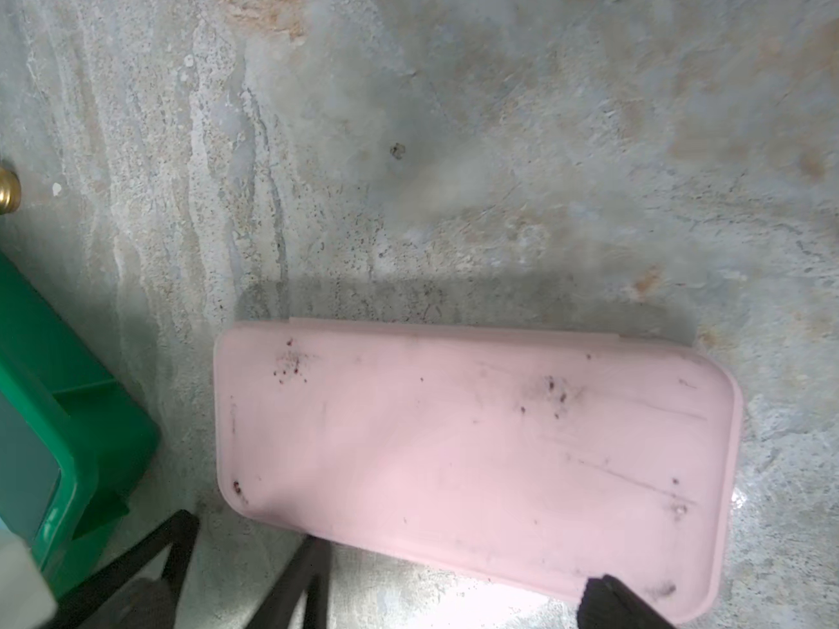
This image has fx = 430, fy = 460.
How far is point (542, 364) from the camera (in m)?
0.143
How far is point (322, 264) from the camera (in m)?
0.202
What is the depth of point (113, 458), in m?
0.228
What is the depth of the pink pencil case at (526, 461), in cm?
15.7
